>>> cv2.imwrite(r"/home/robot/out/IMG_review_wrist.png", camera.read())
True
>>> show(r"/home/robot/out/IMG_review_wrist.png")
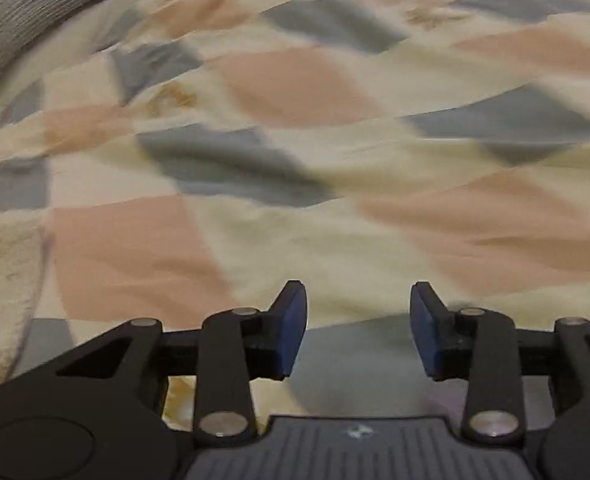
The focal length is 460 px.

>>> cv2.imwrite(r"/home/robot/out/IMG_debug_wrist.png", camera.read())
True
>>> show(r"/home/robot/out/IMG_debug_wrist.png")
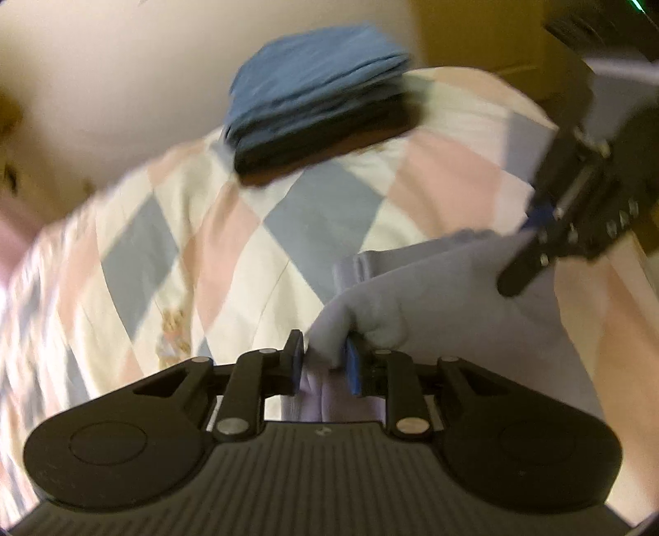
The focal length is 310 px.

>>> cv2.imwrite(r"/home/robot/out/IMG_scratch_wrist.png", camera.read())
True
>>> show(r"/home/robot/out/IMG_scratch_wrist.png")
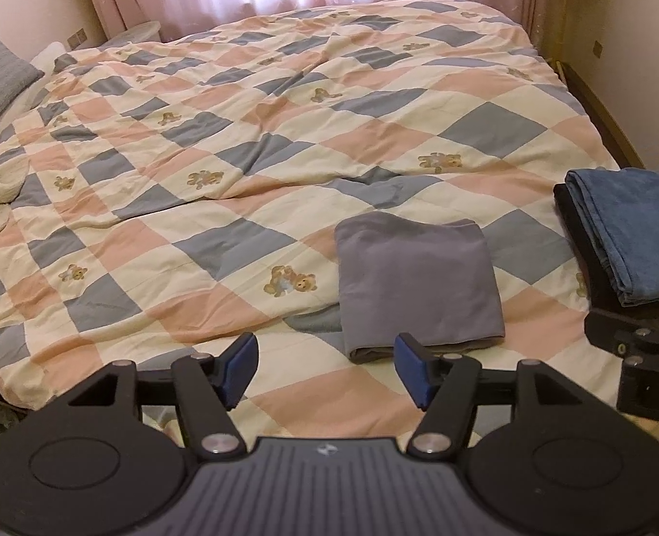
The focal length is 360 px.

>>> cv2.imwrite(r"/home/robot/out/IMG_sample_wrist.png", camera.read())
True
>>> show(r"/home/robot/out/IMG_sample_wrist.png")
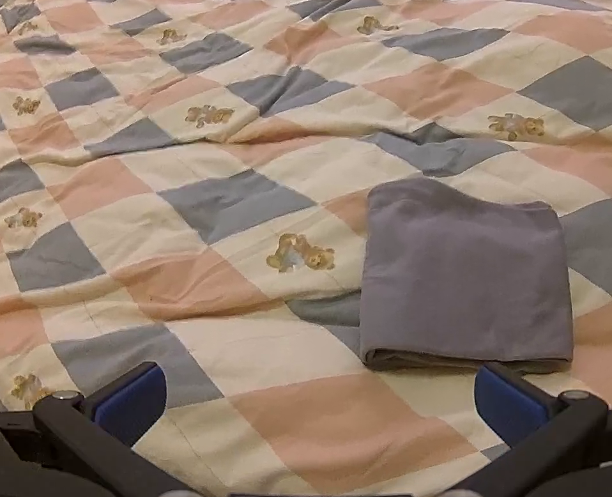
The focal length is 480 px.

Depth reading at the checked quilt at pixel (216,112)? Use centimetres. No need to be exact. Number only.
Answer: 74
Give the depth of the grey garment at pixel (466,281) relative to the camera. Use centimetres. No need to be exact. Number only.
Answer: 47
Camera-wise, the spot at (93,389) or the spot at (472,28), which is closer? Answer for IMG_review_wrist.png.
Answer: spot at (93,389)
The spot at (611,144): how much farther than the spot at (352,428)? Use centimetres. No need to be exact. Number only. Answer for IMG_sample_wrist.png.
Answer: 15
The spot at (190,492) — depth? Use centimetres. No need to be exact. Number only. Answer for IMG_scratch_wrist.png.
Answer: 5
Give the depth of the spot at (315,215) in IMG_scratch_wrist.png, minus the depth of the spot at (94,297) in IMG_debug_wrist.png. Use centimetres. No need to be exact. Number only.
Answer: 25
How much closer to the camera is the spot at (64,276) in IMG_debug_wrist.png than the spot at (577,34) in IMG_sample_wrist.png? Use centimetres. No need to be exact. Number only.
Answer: 25
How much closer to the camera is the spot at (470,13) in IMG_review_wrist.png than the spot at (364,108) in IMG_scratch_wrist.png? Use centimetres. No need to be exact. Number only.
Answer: 24
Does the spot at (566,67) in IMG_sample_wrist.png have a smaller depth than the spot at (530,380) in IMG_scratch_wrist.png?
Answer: no
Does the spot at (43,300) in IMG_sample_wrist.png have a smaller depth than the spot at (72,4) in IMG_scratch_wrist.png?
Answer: yes
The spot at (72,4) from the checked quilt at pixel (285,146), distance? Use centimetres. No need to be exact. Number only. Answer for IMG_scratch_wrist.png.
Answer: 208
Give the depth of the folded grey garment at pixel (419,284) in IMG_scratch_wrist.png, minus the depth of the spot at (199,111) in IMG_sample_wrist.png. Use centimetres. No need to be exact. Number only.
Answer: -27
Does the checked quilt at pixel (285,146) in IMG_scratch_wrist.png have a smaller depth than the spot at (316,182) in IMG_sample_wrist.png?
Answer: no
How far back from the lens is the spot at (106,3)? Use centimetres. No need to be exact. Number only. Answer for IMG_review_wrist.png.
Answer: 88
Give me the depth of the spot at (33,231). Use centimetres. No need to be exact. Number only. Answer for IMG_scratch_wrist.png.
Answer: 69
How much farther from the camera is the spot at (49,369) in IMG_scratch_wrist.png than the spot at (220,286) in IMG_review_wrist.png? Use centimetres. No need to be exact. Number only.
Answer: 16
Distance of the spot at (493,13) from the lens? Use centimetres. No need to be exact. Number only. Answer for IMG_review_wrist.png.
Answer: 51
